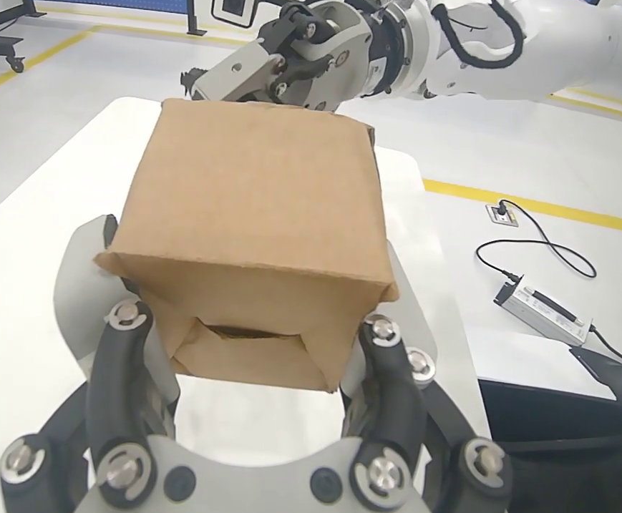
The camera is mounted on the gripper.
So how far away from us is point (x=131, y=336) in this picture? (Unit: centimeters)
7.7 centimeters
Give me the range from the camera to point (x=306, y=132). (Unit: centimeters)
11.5 centimeters
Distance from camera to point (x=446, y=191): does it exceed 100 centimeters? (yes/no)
yes
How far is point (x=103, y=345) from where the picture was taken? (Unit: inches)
2.9 inches
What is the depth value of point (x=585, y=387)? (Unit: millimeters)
698 millimeters
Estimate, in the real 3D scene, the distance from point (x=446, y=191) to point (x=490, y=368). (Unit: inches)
48.0 inches
